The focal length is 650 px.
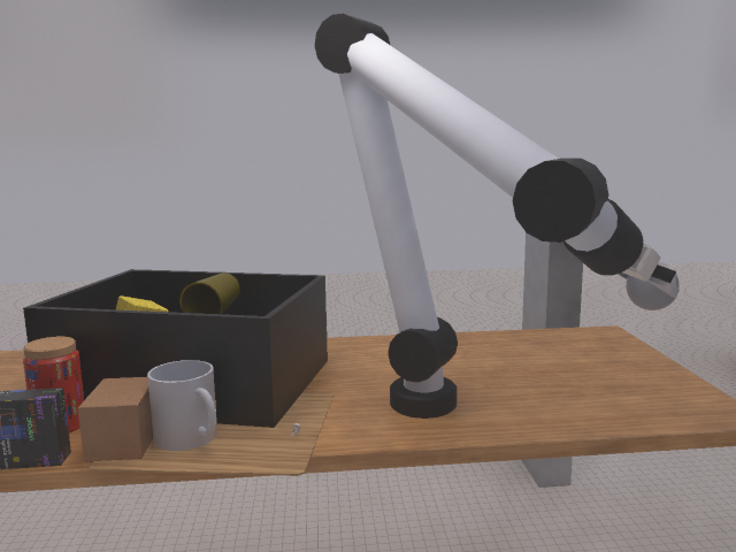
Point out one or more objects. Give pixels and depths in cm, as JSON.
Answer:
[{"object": "cup", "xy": [207, 298], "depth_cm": 121.4}, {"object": "mug", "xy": [183, 405], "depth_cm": 90.7}, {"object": "box", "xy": [116, 420], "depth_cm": 88.5}]

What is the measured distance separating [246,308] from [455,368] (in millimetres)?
418

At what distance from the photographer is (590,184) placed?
2.068ft

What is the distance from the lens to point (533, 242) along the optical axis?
2.142 m

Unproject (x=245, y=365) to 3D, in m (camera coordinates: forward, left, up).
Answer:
(0.973, 0.180, -0.132)

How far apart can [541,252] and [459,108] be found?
1.366 metres

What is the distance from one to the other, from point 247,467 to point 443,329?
1.197ft

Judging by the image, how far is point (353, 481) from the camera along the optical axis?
7.339 ft

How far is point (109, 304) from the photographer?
1.234 metres

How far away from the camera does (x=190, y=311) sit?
1161 mm

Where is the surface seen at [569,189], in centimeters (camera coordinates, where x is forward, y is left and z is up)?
(64.0, -20.0, 8.6)

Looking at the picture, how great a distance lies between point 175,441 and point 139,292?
18.86 inches

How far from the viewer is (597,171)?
693mm

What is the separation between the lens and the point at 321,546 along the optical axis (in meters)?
1.885

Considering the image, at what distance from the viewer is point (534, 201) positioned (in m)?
0.660

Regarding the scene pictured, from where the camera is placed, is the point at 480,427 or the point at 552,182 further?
the point at 480,427

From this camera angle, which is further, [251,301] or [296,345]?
[251,301]

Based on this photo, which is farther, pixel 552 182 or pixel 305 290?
pixel 305 290
